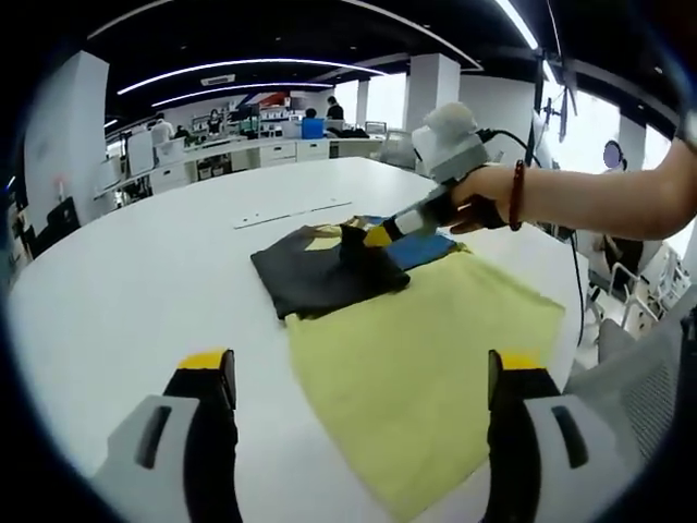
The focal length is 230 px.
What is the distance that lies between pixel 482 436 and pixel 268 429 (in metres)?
0.182

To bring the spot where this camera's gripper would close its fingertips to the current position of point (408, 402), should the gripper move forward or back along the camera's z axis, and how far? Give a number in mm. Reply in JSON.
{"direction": "forward", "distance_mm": 44}

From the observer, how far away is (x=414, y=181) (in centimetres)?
80.6

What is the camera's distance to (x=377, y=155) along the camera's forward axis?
8.983ft

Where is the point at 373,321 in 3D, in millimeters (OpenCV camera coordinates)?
(15, 72, 247)

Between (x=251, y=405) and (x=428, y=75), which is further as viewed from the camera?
(x=428, y=75)

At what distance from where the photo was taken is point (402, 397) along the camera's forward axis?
0.173m

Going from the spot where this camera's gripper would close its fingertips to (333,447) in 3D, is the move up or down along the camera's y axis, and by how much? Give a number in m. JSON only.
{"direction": "down", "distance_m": 0.096}

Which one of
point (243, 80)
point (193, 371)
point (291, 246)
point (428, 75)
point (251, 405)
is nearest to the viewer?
point (193, 371)

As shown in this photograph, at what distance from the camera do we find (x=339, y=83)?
18.102ft

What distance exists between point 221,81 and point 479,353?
655.8cm

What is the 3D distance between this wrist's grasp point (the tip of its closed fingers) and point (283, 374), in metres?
0.108

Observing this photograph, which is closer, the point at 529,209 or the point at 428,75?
the point at 529,209

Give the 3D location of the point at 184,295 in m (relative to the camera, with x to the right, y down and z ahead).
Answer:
(-0.244, 0.055, 0.251)

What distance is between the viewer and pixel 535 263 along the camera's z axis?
0.376 meters

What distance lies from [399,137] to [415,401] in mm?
3018

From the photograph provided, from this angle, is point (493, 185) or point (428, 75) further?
point (428, 75)

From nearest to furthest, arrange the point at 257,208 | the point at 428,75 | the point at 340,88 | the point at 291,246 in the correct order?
1. the point at 291,246
2. the point at 257,208
3. the point at 428,75
4. the point at 340,88

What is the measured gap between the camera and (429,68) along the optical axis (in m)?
3.043

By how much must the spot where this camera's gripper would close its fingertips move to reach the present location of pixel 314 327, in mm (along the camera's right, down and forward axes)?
(-45, 24, 109)

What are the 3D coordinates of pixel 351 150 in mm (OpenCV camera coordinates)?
(-109, -1478, 2979)

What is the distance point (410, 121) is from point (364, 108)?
2.108 metres

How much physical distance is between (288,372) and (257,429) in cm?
6.5

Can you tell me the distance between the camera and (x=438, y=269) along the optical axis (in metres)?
0.338

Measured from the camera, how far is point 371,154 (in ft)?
9.155

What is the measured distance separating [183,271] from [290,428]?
0.979ft

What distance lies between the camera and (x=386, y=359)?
20.7cm
